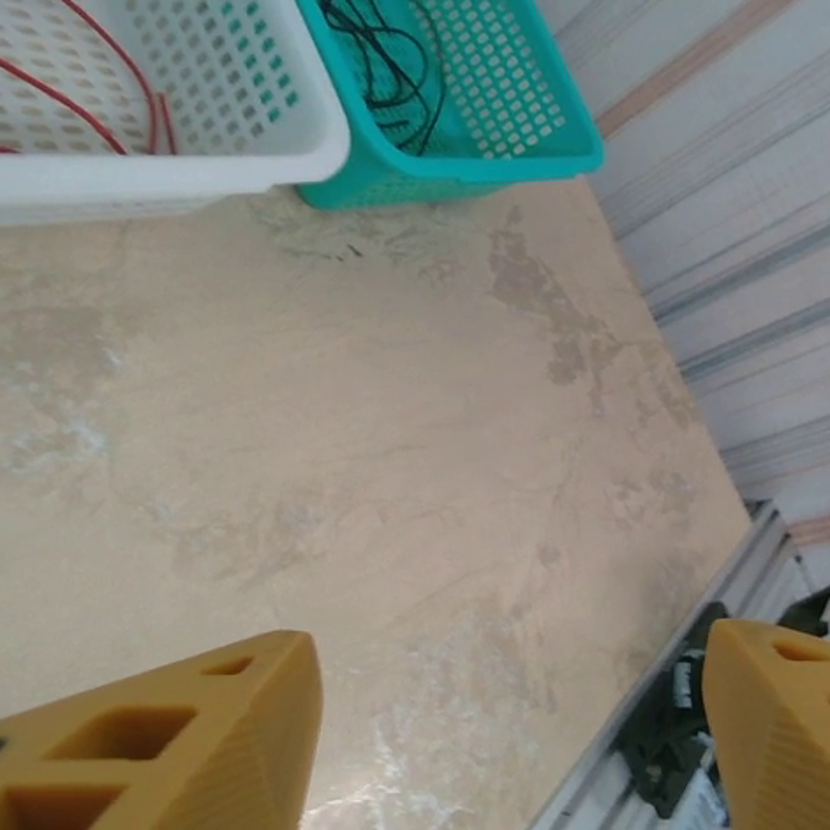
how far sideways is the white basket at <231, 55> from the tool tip Left 5.7 inches
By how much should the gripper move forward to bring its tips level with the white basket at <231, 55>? Approx. 13.2 inches
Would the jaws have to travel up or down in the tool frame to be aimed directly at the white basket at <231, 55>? Up
